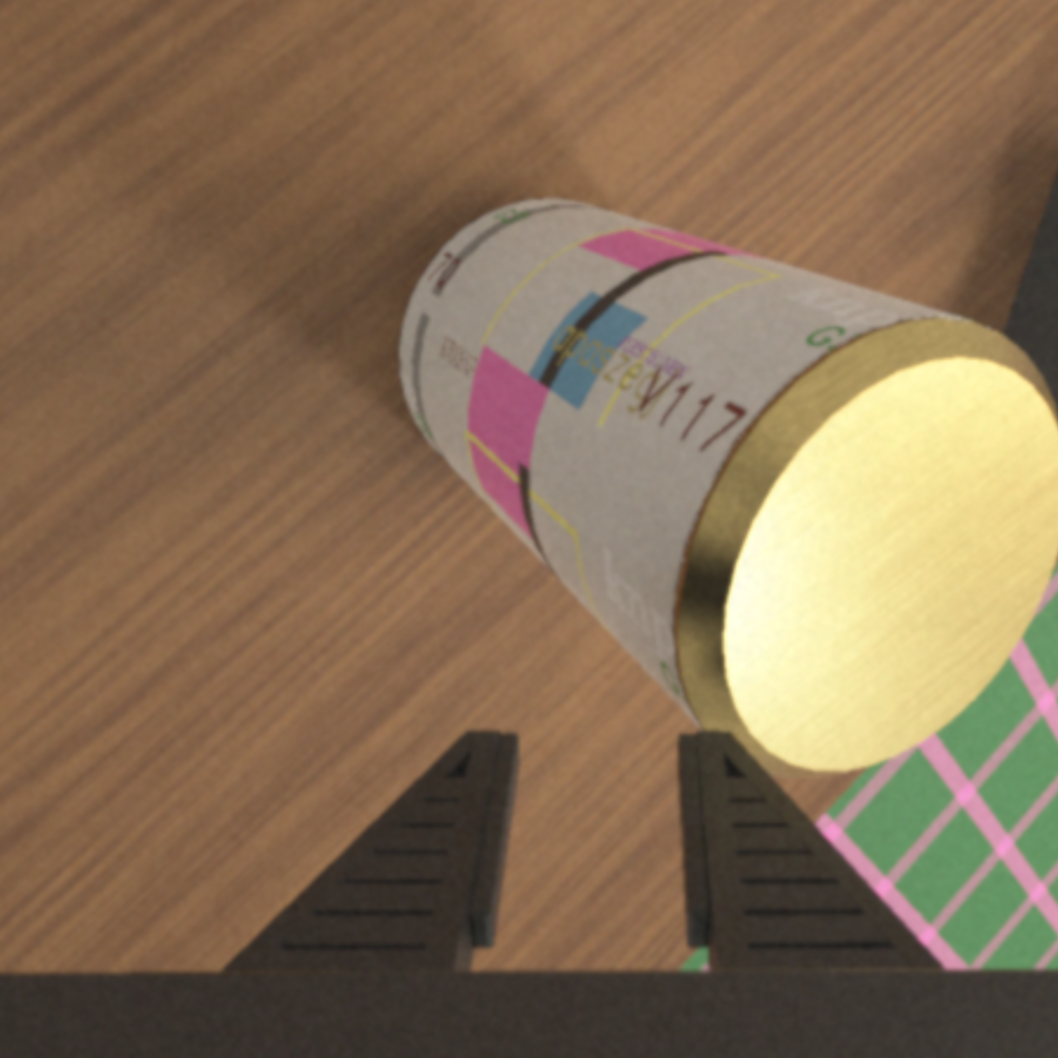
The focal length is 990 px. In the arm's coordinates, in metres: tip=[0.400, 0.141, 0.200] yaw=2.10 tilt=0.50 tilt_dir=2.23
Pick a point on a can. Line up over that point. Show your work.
Can: pixel (746, 471)
Spot straight below the gripper: (347, 424)
Offset right in the picture ~ 0.018 m
Offset up in the picture ~ 0.031 m, ignoring height (the point only appears below the landing spot because of the viewpoint)
Picture right, in the arm's axes = (cos(yaw), sin(yaw)) = (cos(2.10), sin(2.10)) = (-0.505, 0.863)
Picture up, in the arm's axes = (-sin(yaw), cos(yaw)) = (-0.863, -0.505)
Move = offset right * picture right + offset up * picture up = 0.018 * (-0.505, 0.863) + 0.031 * (-0.863, -0.505) = (-0.036, 0.000) m
Goal = tip + move = (0.400, 0.141) + (-0.036, 0.000) = (0.364, 0.141) m
Distance to move = sqrt((-0.036)**2 + 0.000**2) = 0.036 m
Lined up already (within 0.02 m)? 0.036 >= 0.02, so no
